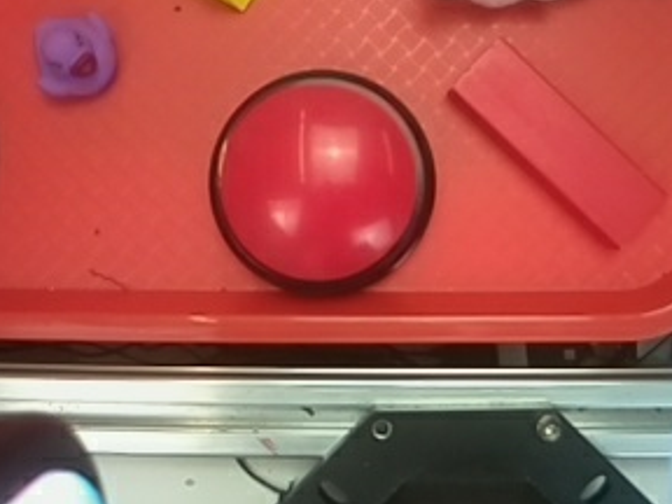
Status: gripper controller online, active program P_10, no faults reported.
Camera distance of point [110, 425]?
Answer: ~32.1 cm
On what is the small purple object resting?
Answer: On the red tray.
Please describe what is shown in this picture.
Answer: A red tray holds a large red dome-shaped button with a black rim, a red rectangular block and a small purple rubber-like toy, with a metal rail and black mechanical parts below it.
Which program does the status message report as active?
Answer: P_10
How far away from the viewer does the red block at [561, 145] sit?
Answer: ~29.6 cm
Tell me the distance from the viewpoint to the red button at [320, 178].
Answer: ~27.9 cm
